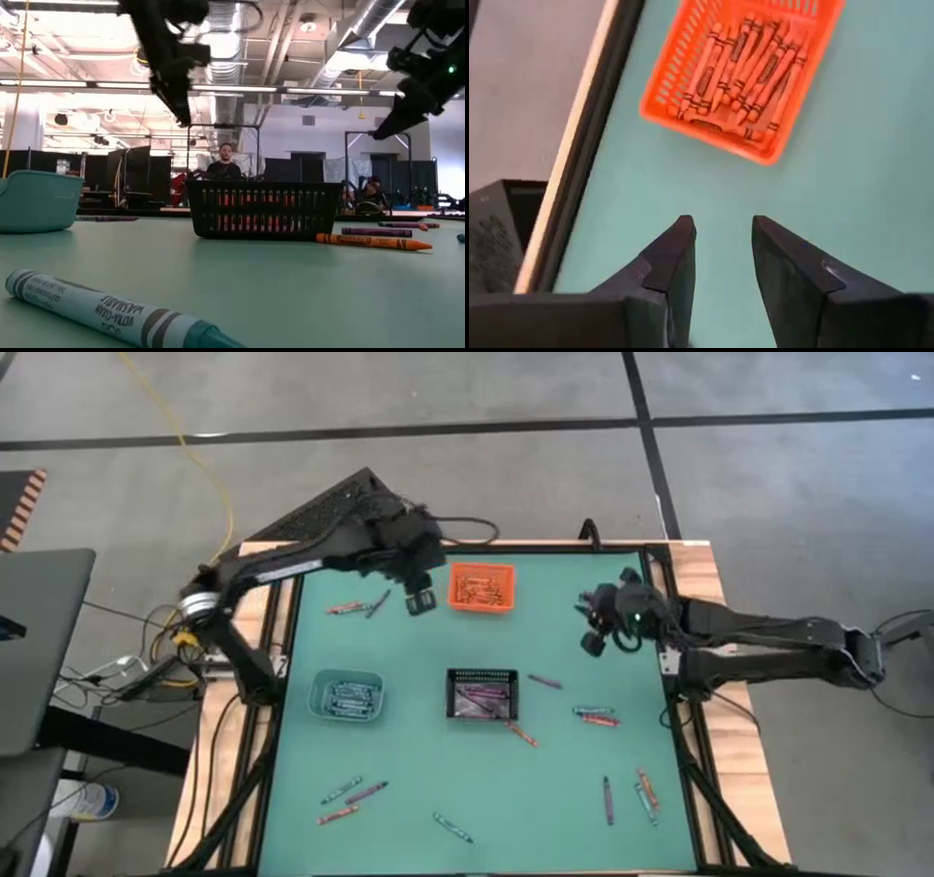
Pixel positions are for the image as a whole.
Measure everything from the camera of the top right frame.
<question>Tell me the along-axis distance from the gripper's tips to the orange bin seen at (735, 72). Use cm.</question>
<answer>I'd say 20.8 centimeters.</answer>
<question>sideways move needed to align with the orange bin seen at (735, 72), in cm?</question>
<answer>Close to 2.7 centimeters to the right.</answer>
